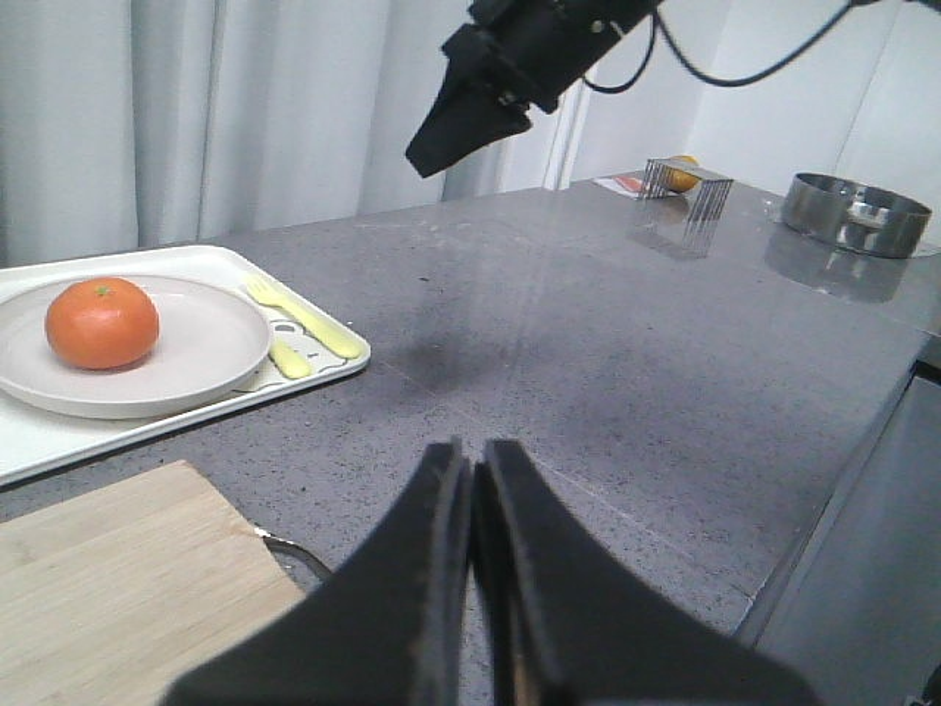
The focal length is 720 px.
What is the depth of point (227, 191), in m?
0.799
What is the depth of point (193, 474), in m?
0.428
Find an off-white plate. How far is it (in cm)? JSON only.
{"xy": [222, 355], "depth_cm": 57.7}
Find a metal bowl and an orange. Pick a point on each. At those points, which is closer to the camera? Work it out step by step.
Metal bowl: at (856, 214), depth ≈ 125.8 cm
Orange: at (102, 322), depth ≈ 49.4 cm
Comparison: 49.4 < 125.8
Closer: orange
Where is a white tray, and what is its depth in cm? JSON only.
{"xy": [178, 419], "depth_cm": 47.5}
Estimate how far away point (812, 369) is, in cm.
77.1
